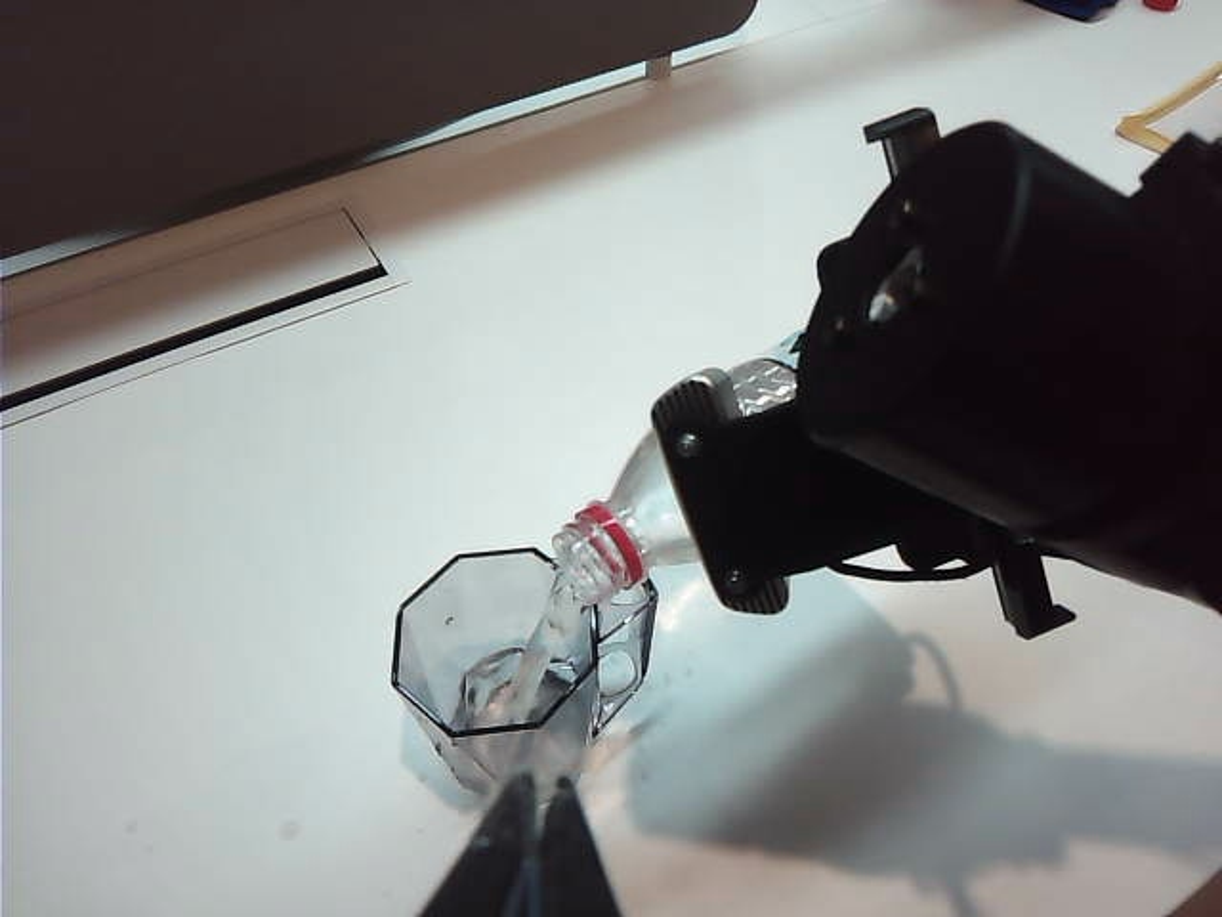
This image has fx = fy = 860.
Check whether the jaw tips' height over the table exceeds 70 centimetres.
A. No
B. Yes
A.

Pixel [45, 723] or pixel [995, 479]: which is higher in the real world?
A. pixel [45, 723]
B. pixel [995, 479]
B.

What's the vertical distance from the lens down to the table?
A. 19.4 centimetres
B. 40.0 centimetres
B.

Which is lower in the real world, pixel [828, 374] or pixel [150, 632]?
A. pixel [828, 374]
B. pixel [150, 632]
B.

